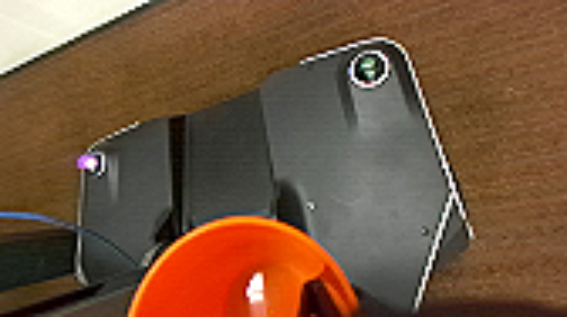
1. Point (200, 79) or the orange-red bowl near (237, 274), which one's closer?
the orange-red bowl near (237, 274)
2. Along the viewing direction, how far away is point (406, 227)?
38.2 centimetres
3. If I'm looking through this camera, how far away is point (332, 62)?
47.1 centimetres
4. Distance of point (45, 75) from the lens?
98.2 centimetres
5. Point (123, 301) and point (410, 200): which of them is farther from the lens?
point (410, 200)
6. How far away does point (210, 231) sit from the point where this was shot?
11.4 centimetres
